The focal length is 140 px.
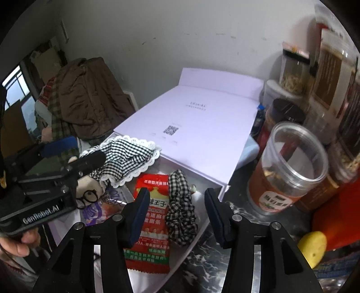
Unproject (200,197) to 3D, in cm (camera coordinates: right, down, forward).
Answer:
(3.2, 6.2, 19.3)

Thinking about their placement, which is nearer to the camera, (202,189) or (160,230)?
(160,230)

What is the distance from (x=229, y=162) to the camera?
0.539 feet

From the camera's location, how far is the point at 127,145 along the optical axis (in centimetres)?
16.9

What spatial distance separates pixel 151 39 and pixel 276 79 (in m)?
0.412

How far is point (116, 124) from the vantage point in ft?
2.231

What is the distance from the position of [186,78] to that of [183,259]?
386mm

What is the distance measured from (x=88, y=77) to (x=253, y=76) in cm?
70.6

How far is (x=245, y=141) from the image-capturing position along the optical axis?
0.182 meters

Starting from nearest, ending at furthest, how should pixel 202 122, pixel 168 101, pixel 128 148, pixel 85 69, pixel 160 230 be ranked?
pixel 160 230 → pixel 128 148 → pixel 202 122 → pixel 168 101 → pixel 85 69

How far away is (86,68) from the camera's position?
0.490 m

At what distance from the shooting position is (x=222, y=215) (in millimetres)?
78

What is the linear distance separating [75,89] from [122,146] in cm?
59.5

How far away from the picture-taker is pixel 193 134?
0.204 metres

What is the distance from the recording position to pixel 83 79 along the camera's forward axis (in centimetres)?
49.0

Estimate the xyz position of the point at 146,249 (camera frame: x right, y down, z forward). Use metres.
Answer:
(-0.033, 0.099, 0.116)

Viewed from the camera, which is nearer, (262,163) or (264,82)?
(262,163)

